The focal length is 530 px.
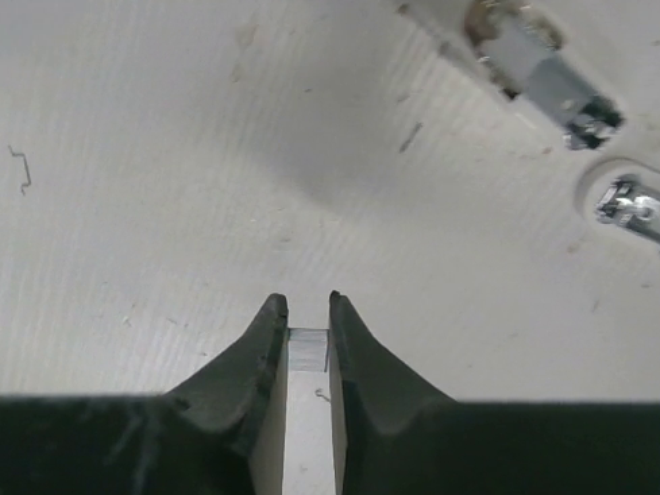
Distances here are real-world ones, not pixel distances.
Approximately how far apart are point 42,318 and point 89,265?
1.52 inches

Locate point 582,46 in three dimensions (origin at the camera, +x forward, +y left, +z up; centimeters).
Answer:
(17.8, -8.5, 6.8)

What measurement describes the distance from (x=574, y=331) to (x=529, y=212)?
2.37 inches

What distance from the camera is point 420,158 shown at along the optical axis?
0.195 meters

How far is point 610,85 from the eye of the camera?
18.3 centimetres

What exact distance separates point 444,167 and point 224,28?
0.093 metres

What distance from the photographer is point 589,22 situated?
6.86 inches

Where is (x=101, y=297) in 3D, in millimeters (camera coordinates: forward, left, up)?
(223, 98, -22)

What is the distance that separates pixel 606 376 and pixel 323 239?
0.141 m

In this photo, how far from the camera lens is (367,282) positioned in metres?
0.217

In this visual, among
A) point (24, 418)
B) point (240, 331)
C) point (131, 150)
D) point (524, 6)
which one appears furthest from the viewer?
point (240, 331)

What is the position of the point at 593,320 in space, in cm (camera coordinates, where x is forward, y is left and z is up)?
(22.3, -11.0, -3.1)

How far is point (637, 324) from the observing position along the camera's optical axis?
0.223 metres

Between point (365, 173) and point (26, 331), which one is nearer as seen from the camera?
point (365, 173)

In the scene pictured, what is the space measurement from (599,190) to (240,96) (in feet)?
0.452

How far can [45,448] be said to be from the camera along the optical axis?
0.104 ft

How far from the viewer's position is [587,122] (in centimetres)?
17.5

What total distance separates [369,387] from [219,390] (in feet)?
0.077

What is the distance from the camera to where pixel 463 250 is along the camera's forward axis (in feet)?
0.690

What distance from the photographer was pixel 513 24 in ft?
0.574

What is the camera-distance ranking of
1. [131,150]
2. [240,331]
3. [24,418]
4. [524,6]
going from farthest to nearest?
[240,331]
[131,150]
[524,6]
[24,418]

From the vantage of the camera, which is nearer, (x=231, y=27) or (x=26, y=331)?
(x=231, y=27)
